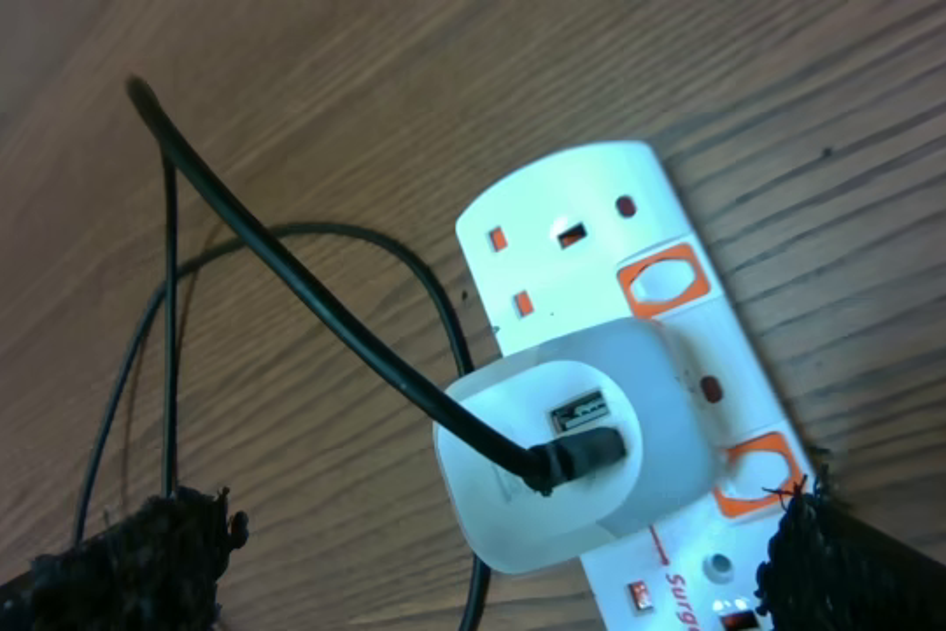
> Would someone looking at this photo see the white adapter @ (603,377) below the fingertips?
No.
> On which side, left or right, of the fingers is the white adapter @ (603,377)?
Right.
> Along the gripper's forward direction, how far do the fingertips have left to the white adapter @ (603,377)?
0.035 m.
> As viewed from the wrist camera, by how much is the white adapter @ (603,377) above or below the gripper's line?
Up: 0.007 m.
